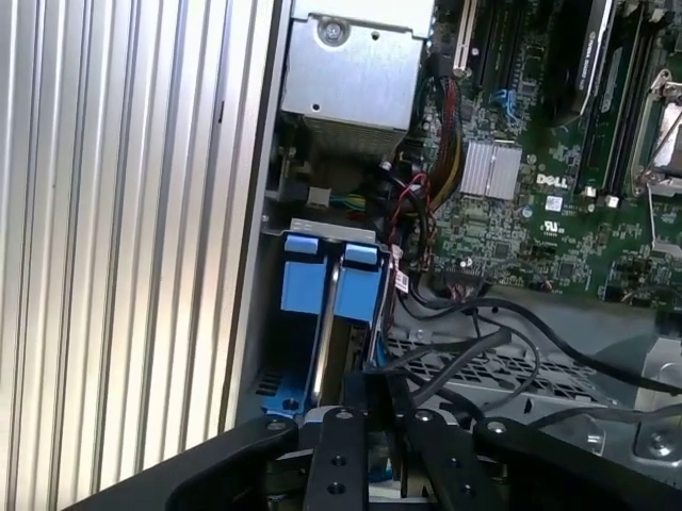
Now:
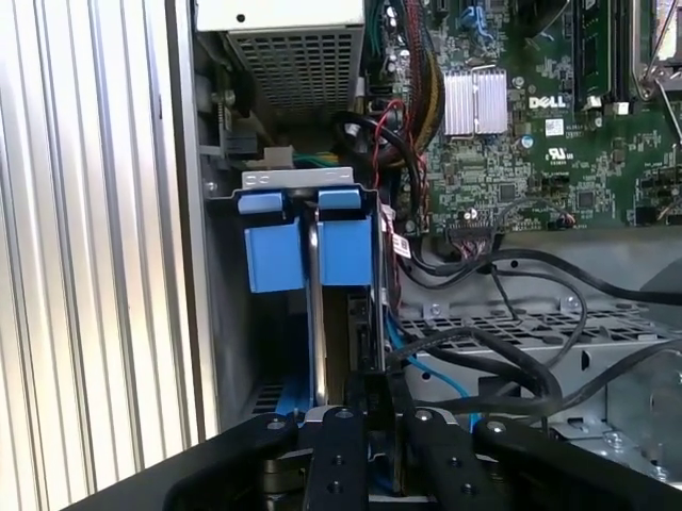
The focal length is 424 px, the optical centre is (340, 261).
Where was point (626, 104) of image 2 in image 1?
[616, 199]
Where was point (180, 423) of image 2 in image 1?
[185, 383]
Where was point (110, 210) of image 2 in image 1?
[161, 193]
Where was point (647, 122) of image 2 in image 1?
[632, 216]
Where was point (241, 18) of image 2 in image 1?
[316, 107]
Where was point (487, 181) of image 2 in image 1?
[486, 237]
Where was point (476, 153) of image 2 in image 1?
[483, 212]
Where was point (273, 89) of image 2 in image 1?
[325, 140]
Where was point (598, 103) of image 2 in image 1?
[593, 194]
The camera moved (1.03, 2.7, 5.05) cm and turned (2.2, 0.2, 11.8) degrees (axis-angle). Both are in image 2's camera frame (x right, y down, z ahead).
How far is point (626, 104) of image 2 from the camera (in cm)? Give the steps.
Match in image 1: (616, 199)
Lens distortion: small
Without the rotation = (616, 199) rotated by (-2.2, -0.2, -11.8) degrees = (595, 161)
Disparity in y = 161 - 104 = 57 px
Pixels from centre = 161 - 261 = -100 px
Depth = (focal length * move down - pixels from centre * move ahead) / disparity = (424 * 2.7 - (-100) * 5.05) / 57 = (1144.8 - (-505)) / 57 = 1649.8 / 57 = 28.9 cm
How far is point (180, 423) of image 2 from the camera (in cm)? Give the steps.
Match in image 1: (185, 383)
Lens distortion: small
Without the rotation = (185, 383) rotated by (-2.2, -0.2, -11.8) degrees = (212, 431)
Disparity in x = 212 - 180 = 32 px
Pixels from centre = 212 - 340 = -128 px
Depth = (focal length * move right - pixels from centre * move ahead) / disparity = (424 * 1.03 - (-128) * 5.05) / 32 = (436.72 - (-646.4)) / 32 = 1083.12 / 32 = 33.8 cm
